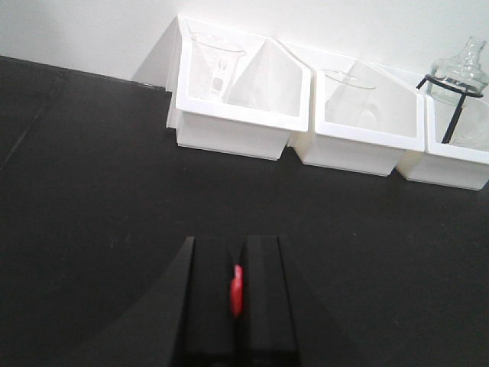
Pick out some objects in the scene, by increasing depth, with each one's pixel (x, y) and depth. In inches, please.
white plastic bin: [446, 164]; 20.3 in
black tripod stand: [464, 93]; 20.3 in
white plastic bin: [390, 124]; 20.5 in
clear glass flask: [463, 71]; 20.6 in
white plastic bin: [267, 101]; 20.6 in

